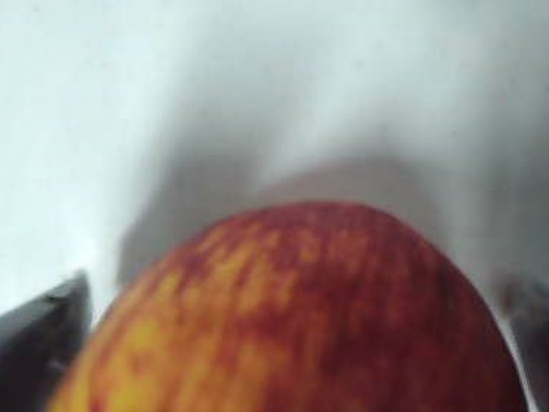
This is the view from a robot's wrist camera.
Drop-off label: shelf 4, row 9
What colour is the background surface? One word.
White
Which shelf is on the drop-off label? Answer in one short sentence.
The label says shelf 4.
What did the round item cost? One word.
Unknown
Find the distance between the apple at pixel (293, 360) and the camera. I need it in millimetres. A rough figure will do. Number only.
78
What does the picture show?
A round red and yellow object, which looks like a piece of fruit, is seen up close between dark gripper tips against a pale surface.
